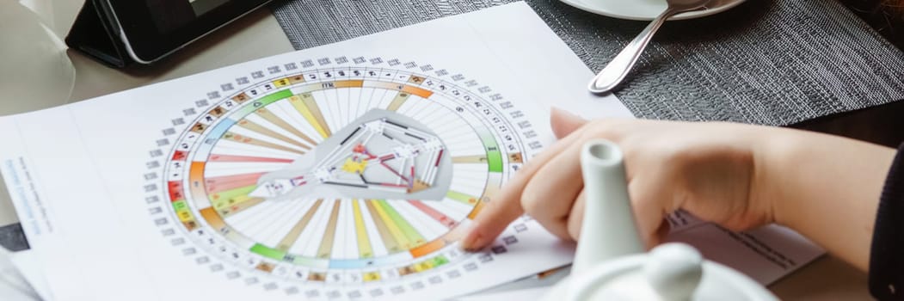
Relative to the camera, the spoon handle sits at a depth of 74.5cm.
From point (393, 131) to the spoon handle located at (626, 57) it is 13.8cm.
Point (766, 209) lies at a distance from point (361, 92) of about 21.3cm.
